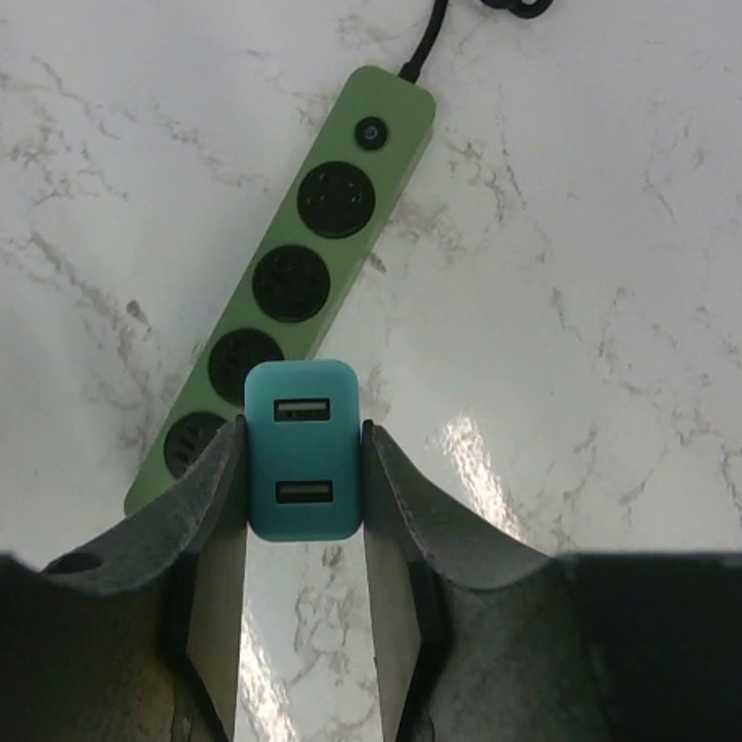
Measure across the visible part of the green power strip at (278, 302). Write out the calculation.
True size ≈ 4.7 cm
Endpoints: (240, 282), (326, 328)
Apparent size = √((326 - 240)² + (328 - 282)²) = 98 px
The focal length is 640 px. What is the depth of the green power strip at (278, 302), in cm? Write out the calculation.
Depth = focal length × true size / apparent size = 640 × 4.7 / 98 = 30.7 cm
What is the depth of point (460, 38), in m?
0.33
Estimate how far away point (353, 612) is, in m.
0.32
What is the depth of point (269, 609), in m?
0.33
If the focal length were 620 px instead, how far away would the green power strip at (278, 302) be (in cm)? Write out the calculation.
Depth = focal length × true size / apparent size = 620 × 4.7 / 98 = 29.7 cm
